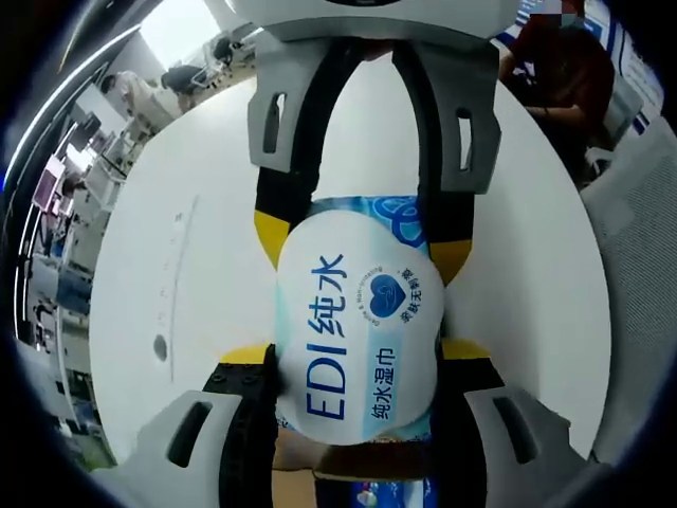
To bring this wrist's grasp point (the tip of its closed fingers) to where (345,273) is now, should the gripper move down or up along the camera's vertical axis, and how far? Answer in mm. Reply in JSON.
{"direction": "up", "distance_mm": 39}

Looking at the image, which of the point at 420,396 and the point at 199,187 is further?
the point at 199,187

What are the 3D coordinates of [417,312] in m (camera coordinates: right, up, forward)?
(0.027, -0.026, 0.083)

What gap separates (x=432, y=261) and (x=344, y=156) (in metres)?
0.202

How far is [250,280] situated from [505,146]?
1.141 ft

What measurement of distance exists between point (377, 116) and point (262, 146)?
24.5 centimetres

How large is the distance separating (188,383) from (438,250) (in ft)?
1.013

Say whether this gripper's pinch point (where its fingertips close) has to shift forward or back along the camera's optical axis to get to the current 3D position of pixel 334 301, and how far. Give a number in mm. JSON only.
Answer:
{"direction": "back", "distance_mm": 35}

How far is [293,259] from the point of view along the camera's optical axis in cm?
10.1

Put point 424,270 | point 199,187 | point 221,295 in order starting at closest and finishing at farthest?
1. point 424,270
2. point 221,295
3. point 199,187

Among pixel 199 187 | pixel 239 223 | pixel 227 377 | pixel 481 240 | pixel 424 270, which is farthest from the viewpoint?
pixel 199 187

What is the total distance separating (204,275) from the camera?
0.237m

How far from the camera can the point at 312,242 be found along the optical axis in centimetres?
10.0

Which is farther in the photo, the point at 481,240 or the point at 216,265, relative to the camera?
the point at 216,265

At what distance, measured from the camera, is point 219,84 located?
7.793 feet

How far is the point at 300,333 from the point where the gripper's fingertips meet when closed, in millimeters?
42

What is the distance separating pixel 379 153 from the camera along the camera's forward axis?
246 mm

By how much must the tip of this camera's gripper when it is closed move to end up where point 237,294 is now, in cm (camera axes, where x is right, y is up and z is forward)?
(-11.7, -0.3, 9.3)

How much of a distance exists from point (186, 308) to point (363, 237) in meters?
0.265

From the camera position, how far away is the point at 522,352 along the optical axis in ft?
0.455

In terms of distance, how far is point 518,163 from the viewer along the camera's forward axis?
205 millimetres

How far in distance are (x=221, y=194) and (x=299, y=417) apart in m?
0.302

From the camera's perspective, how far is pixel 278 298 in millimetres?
101

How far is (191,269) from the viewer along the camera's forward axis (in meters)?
0.246

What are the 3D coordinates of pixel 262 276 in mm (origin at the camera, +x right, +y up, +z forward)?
(-88, -32, 219)

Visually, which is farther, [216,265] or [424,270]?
[216,265]

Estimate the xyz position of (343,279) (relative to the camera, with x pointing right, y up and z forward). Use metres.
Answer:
(-0.002, -0.014, 0.091)
